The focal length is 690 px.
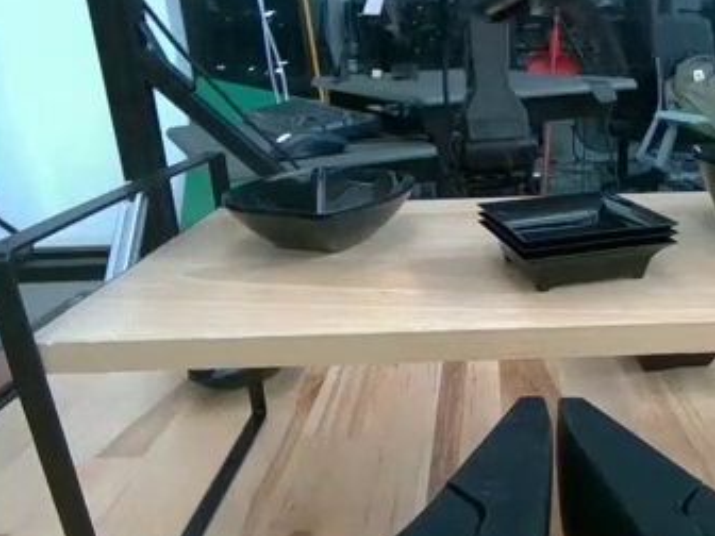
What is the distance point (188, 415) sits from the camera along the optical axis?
1.700ft

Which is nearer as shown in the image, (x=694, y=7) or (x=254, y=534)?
(x=254, y=534)

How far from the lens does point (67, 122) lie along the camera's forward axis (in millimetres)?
3127

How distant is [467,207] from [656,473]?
32.3cm

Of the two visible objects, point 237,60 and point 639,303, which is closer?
point 639,303

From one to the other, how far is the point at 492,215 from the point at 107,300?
16.0 cm

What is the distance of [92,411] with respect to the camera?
54.2 centimetres

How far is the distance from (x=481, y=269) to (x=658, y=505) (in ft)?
0.74

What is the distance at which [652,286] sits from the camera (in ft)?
0.82

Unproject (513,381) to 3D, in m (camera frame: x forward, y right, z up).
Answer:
(0.500, 0.116, -0.085)

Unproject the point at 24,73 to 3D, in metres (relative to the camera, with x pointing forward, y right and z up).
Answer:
(2.966, -1.255, 0.744)

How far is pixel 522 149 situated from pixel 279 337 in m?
0.52

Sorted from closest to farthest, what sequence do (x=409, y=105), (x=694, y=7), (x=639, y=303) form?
1. (x=639, y=303)
2. (x=409, y=105)
3. (x=694, y=7)

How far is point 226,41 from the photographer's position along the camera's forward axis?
11.100 ft

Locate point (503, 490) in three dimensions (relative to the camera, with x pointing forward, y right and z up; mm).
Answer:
(70, 15, -23)

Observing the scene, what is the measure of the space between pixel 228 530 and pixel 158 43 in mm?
563

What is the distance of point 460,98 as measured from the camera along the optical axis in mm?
770

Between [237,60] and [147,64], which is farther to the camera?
[237,60]

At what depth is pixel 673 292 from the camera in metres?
0.24

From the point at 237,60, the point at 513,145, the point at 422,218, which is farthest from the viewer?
the point at 237,60

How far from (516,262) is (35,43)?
123.36 inches

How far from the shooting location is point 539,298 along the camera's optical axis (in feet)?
0.82

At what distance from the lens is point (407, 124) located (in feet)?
5.59
